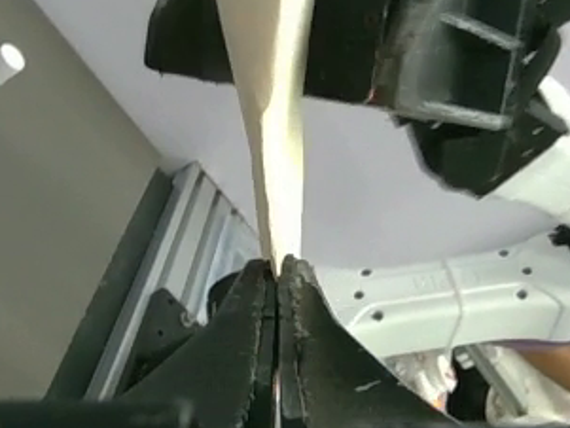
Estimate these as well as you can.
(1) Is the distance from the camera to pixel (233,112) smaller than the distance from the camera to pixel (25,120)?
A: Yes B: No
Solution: B
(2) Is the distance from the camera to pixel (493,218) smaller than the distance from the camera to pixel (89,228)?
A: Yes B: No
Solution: B
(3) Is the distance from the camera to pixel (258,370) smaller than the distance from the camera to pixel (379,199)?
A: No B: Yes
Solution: B
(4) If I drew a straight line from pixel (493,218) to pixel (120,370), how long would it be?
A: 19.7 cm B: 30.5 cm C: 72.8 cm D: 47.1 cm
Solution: D
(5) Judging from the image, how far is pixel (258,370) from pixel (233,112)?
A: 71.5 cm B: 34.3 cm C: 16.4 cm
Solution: A
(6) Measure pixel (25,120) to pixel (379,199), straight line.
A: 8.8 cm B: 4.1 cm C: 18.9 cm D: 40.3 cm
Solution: D
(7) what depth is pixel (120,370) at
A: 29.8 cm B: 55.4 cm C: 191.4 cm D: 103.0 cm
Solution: B
